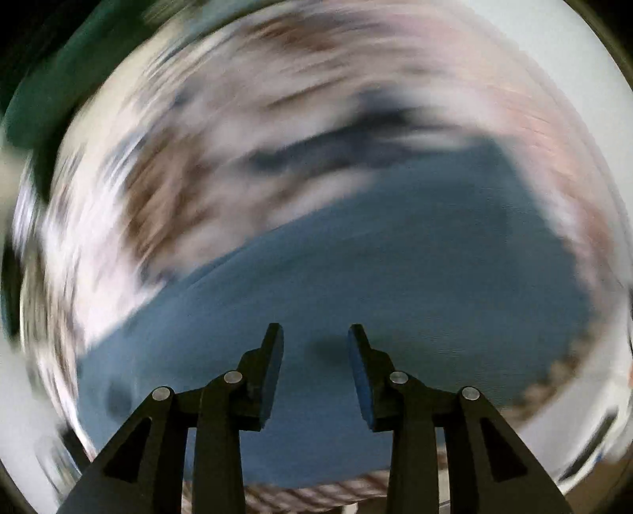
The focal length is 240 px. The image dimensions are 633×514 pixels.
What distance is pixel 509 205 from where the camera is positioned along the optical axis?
0.425 feet

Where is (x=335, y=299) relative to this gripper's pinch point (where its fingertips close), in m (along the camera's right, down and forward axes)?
(0.013, -0.016, 0.024)

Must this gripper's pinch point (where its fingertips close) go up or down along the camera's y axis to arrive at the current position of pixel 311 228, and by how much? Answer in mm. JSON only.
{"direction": "up", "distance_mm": 62}

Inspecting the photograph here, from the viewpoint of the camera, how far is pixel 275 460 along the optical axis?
0.481 ft

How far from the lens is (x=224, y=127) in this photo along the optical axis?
0.598 feet

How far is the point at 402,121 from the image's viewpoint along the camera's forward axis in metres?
0.150

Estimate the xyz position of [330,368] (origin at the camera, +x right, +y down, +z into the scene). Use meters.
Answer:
(0.011, 0.065, 0.146)

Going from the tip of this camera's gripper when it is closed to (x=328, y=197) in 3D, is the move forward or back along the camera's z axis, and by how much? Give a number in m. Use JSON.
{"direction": "forward", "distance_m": 0.036}

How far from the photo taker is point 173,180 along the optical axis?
0.196m

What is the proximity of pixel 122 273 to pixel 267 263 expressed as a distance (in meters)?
0.193

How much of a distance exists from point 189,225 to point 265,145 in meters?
0.094

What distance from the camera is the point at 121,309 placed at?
0.725ft

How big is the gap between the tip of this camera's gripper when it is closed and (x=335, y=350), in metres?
0.028

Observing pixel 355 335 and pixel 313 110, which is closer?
pixel 355 335

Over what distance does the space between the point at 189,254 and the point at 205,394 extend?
154 millimetres

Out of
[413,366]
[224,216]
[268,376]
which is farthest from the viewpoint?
[224,216]

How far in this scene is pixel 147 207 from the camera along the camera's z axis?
0.671 feet

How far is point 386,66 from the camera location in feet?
0.484

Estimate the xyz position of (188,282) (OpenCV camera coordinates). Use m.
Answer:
(-0.107, 0.014, 0.193)

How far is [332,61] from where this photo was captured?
0.158 meters

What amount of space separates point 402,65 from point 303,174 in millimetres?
135

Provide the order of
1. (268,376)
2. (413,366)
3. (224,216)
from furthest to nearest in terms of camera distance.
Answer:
1. (224,216)
2. (413,366)
3. (268,376)

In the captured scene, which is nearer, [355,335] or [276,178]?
[355,335]

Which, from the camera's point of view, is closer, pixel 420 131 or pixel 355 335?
pixel 355 335

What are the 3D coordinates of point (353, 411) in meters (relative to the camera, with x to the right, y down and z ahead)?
(0.026, 0.094, 0.138)

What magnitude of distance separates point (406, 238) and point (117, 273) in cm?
29.9

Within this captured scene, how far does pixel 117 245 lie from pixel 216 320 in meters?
0.173
